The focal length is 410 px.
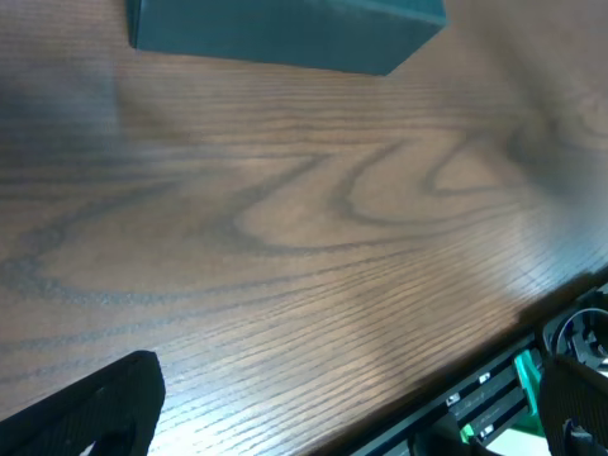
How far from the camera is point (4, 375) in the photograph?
0.732 feet

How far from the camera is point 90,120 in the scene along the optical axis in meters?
0.261

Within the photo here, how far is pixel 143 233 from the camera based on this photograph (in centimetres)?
26.2

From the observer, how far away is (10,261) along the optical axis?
0.232 m

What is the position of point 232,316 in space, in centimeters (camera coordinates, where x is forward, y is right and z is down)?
(27.6, -4.6, 5.8)

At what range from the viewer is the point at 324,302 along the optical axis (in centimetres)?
30.7

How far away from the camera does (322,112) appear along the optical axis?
1.098 ft

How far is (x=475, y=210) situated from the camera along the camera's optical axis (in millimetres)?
394

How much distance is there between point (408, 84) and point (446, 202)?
0.118 metres

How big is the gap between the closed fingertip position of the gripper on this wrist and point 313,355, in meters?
0.209

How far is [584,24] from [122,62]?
635 mm

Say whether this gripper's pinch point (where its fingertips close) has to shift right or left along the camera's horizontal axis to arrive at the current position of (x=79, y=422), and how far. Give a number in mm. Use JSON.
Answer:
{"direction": "left", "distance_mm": 46}

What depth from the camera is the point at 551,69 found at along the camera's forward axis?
1.646 ft

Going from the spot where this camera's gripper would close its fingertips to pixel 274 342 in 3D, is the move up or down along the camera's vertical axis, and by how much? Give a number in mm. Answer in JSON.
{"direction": "down", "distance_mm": 45}

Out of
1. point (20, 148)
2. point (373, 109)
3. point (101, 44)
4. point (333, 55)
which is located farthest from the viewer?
point (373, 109)

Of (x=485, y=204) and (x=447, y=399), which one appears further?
(x=485, y=204)

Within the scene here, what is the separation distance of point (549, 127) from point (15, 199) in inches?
20.75

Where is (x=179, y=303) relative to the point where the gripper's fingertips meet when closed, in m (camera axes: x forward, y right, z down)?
(0.169, -0.086, 0.013)

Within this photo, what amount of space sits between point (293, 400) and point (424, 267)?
158 millimetres

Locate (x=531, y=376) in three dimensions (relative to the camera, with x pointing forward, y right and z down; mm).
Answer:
(348, 204, 134)

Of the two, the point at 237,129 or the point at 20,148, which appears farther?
the point at 237,129

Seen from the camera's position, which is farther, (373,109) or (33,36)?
(373,109)

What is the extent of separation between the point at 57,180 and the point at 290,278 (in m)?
0.153

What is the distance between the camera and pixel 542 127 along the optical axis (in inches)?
18.55

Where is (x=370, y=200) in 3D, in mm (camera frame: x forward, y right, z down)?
(340, 56, -23)

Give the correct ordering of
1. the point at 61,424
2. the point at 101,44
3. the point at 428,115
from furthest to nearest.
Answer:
the point at 428,115 > the point at 101,44 > the point at 61,424

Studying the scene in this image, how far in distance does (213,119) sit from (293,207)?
8.3 centimetres
